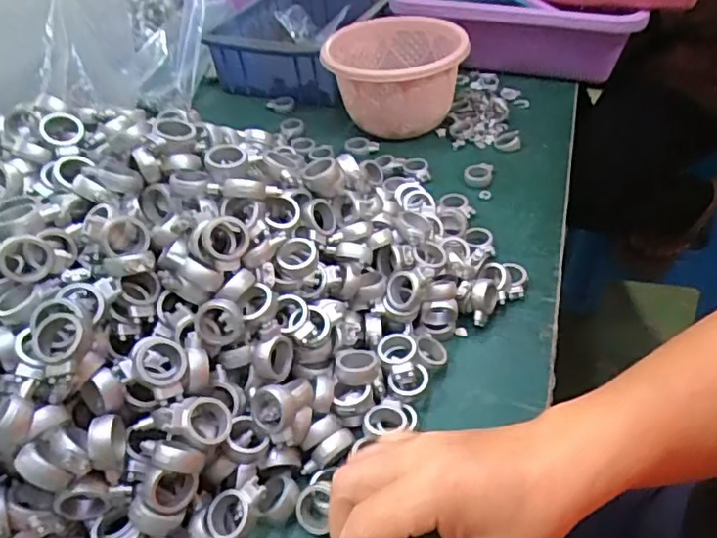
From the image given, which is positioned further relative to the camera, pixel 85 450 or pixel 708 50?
pixel 708 50

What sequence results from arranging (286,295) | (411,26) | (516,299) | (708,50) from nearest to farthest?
(286,295)
(516,299)
(411,26)
(708,50)

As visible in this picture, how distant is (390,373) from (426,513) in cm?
13.1

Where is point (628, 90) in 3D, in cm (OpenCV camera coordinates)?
(41.0, -27.1, 87.1)

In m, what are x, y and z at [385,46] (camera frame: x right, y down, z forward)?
(0.031, -0.244, 0.655)

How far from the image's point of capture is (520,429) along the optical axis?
0.943 feet

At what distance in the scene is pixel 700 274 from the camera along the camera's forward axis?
1.168 metres

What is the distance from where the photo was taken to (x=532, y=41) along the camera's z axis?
641mm

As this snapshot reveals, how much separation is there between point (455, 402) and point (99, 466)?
0.204 meters

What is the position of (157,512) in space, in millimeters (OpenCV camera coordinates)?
(-98, 121, 307)

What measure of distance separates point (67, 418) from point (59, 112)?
0.215 m

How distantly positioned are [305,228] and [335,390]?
11.2 centimetres

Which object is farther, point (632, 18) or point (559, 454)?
point (632, 18)

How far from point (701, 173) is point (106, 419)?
999 mm

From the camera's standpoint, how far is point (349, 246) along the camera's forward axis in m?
0.408

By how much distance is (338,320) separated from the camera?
1.265ft

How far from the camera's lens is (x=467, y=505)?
0.248m

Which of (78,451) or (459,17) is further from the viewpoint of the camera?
(459,17)

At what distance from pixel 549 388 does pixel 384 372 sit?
109 millimetres

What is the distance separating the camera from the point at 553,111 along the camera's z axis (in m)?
0.632

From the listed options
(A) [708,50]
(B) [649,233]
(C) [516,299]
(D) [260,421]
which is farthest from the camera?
(B) [649,233]

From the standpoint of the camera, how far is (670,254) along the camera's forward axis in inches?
44.06

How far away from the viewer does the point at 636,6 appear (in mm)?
563
